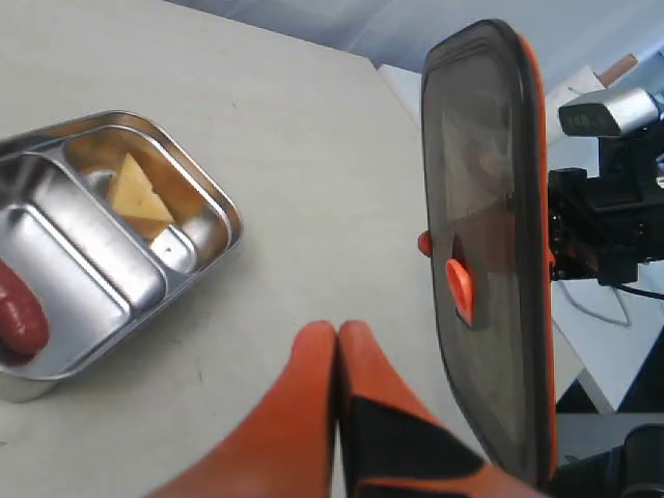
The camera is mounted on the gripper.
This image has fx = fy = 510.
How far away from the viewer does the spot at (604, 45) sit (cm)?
167 cm
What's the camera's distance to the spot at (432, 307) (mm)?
662 mm
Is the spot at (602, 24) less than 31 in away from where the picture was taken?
nope
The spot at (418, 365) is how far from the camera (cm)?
58 cm
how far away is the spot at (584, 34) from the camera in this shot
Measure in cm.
154 cm
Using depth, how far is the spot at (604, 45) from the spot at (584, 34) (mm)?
186 mm
